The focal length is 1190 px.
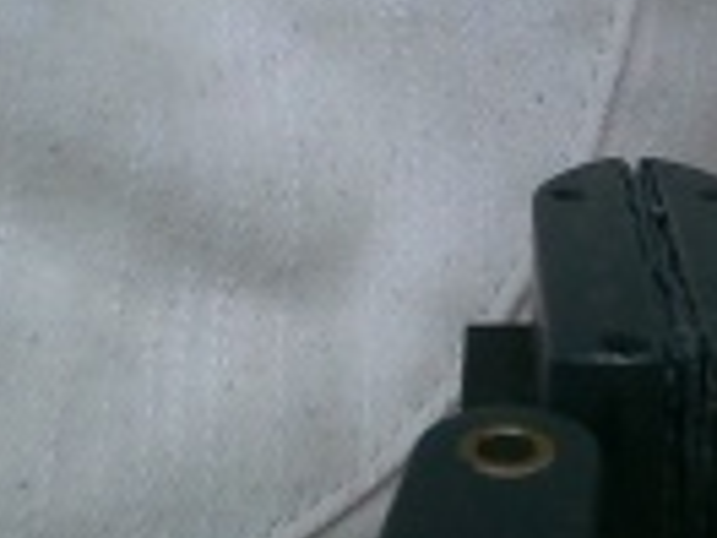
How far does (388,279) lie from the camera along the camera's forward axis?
127 millimetres

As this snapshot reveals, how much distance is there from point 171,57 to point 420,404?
0.06 meters

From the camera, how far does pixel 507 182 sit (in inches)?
5.10

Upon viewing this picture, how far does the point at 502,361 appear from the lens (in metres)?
0.09

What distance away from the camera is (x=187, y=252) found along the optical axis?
0.438ft

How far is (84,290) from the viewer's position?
13.1 cm

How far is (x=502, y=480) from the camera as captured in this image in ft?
0.22

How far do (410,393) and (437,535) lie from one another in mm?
57

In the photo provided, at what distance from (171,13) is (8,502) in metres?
0.07

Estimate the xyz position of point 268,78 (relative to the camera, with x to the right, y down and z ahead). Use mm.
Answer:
(-10, -23, 145)

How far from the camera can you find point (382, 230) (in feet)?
0.43

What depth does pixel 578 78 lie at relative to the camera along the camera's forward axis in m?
0.13

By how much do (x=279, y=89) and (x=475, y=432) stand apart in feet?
0.26

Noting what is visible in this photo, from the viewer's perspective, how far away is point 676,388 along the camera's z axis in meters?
0.08

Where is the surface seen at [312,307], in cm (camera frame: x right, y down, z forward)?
(-0.4, 0.4, 12.8)

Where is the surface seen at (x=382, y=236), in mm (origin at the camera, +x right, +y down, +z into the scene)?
(3, -4, 131)

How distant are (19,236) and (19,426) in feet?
0.08

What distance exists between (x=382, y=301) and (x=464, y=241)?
0.035 feet
